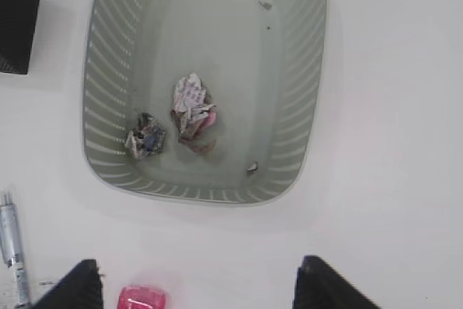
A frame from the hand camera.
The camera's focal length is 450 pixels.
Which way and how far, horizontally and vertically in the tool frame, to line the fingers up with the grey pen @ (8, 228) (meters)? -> 0.152 meters left; 0.120 meters down
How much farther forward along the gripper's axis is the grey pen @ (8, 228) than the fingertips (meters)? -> 0.228 meters
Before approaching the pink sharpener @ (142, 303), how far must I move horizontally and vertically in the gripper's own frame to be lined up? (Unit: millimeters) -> 40 millimeters left; 166 millimeters down
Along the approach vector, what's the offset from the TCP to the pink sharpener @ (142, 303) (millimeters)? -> 185 millimeters
